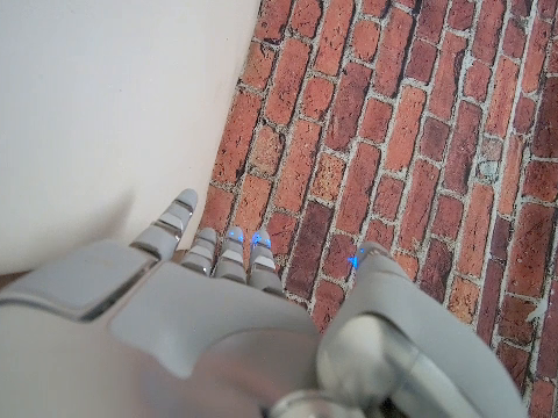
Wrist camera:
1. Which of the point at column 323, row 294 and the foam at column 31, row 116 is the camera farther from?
point at column 323, row 294
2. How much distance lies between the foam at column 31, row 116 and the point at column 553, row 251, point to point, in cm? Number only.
85.0
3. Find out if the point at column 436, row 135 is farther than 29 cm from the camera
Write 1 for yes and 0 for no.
1
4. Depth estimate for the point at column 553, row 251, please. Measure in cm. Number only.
59.8
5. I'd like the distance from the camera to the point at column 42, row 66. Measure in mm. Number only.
95
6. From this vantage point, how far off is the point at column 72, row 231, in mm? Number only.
137
